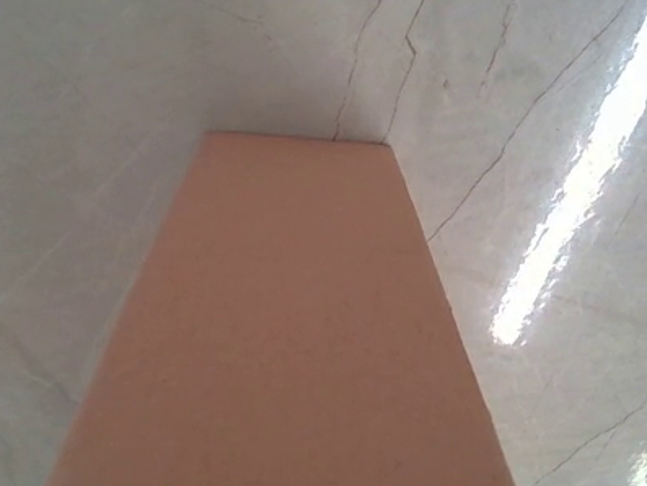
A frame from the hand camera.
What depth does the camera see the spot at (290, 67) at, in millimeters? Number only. 129
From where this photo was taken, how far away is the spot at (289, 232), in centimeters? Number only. 10.2
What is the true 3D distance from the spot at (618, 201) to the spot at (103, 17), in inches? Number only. 4.5
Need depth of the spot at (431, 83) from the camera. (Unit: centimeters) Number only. 13.1
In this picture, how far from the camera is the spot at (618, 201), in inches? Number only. 5.7
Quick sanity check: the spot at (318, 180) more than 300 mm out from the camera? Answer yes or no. No.
